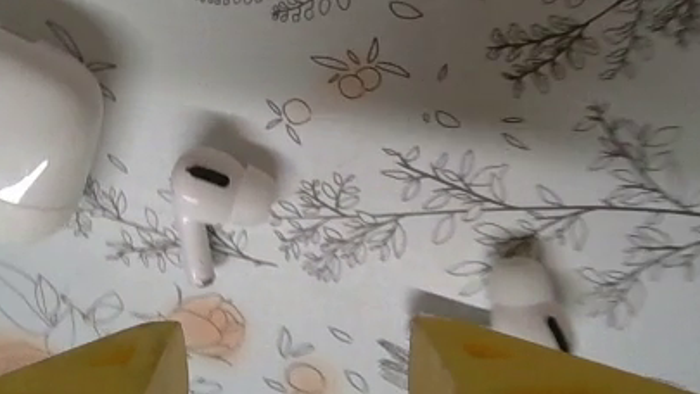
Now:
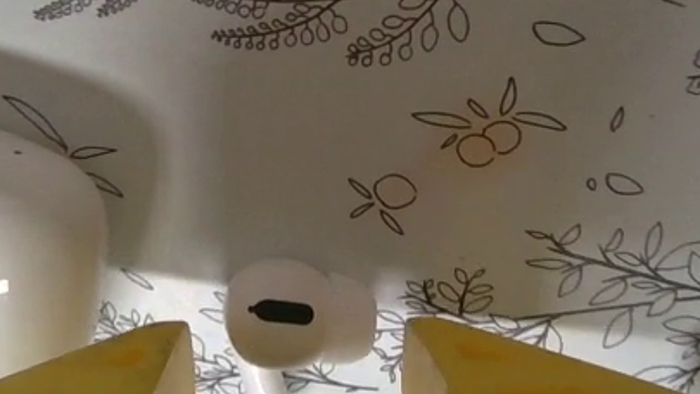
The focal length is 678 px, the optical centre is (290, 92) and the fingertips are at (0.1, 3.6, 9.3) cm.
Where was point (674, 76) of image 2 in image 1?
[479, 46]
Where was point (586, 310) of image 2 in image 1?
[422, 212]
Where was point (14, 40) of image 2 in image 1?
out of view
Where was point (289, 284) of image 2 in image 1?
[218, 168]
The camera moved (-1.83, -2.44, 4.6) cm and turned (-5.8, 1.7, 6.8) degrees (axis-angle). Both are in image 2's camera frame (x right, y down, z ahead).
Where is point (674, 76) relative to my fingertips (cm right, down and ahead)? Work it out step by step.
In image 1: (479, 46)
Lens distortion: small
With the camera's turn undone = (479, 46) rotated by (5.8, -1.7, -6.8) degrees = (449, -44)
Disparity in x = 449 − 674 = -225 px
Pixels from centre = 449 − 290 = 159 px
Depth = (focal length × move right − pixels from centre × move ahead) / disparity = (678 × (-1.83) − 159 × 4.6) / (-225) = (-1240.74 − 731.4) / (-225) = -1972.14 / (-225) = 8.8 cm
Right of the camera = (x − centre x) × depth / focal length = (674 − 290) × 8.8 / 678 = 5.0 cm
Down from the camera = (y − centre y) × depth / focal length = (76 − 92) × 8.8 / 678 = -0.2 cm
From the fingertips = (right, down, depth) − fingertips = (5.0, -0.2, 8.8) − (0.1, 3.6, 9.3) = (4.9, -3.8, -0.5) cm
Would closing now pinch that exact spot? no
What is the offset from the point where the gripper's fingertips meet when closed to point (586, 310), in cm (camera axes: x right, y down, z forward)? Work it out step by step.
In image 1: (422, 212)
Lens distortion: small
With the camera's turn undone = (422, 212) rotated by (5.8, -1.7, -6.8) degrees = (409, 127)
Disparity in y = 127 − 310 = -183 px
Pixels from centre = 127 − 92 = 35 px
Depth = (focal length × move down − pixels from centre × move ahead) / disparity = (678 × (-2.44) − 35 × 4.6) / (-183) = (-1654.32 − 161) / (-183) = -1815.32 / (-183) = 9.9 cm
Right of the camera = (x − centre x) × depth / focal length = (586 − 290) × 9.9 / 678 = 4.3 cm
Down from the camera = (y − centre y) × depth / focal length = (310 − 92) × 9.9 / 678 = 3.2 cm
From the fingertips = (right, down, depth) − fingertips = (4.3, 3.2, 9.9) − (0.1, 3.6, 9.3) = (4.2, -0.4, 0.6) cm
Would closing now pinch that exact spot? maybe
